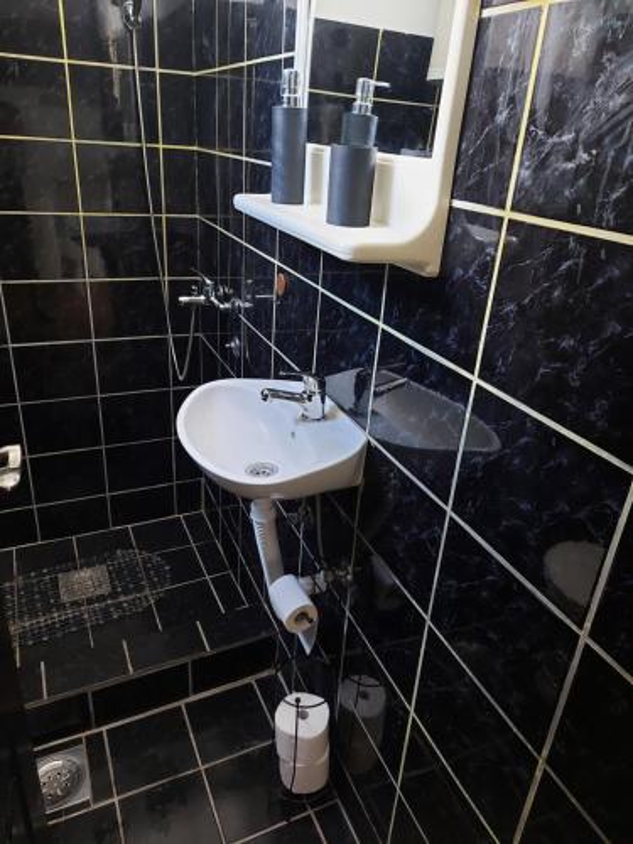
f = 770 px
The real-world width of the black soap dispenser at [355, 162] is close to 6 cm.
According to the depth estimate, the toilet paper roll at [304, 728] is 134 cm from the camera.
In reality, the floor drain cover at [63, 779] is 12 cm wide.
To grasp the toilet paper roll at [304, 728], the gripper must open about 9 cm.
